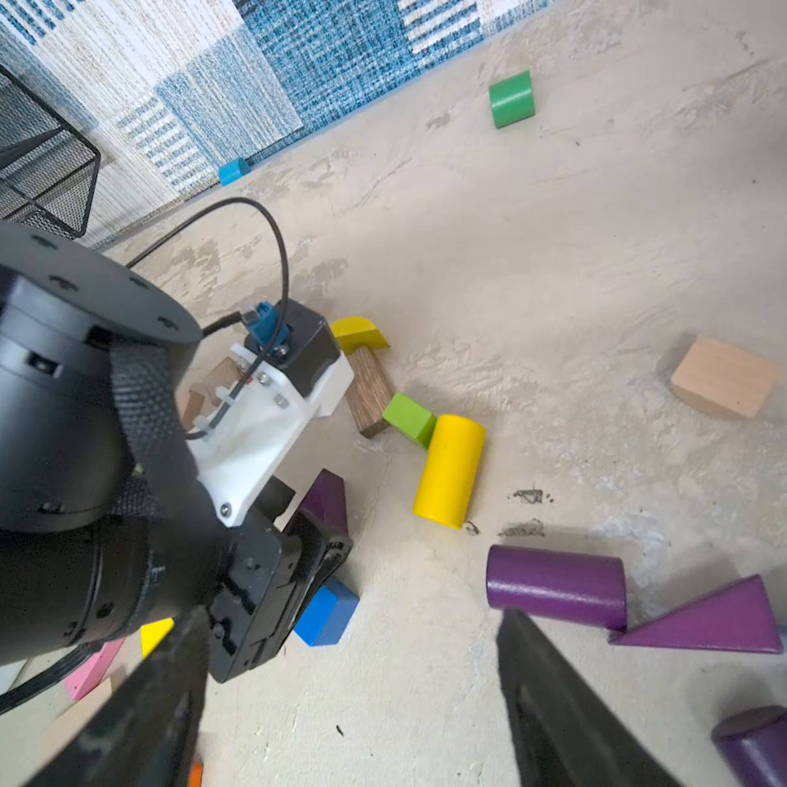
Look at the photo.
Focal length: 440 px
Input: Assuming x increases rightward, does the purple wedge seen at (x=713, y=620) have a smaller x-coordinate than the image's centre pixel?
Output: no
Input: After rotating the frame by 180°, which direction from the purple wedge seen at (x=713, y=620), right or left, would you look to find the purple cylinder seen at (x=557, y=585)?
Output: right
